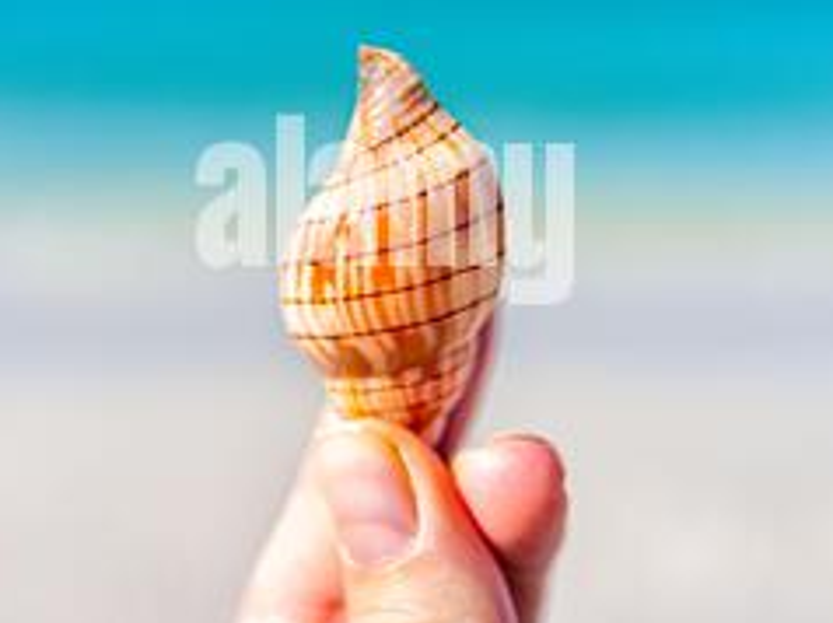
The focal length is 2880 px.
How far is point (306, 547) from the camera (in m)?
0.35
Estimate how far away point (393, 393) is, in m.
0.34
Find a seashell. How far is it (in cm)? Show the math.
Location: (397, 257)
Opposite edges: (390, 421), (407, 64)
Span in pixels = √((407 − 390)² + (421 − 64)²) = 357 px
Actual span ≈ 4.1 cm
Depth = focal length × actual span ÷ span in pixels = 2880 × 4.1 ÷ 357 = 33.1 cm
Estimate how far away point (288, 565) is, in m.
0.36
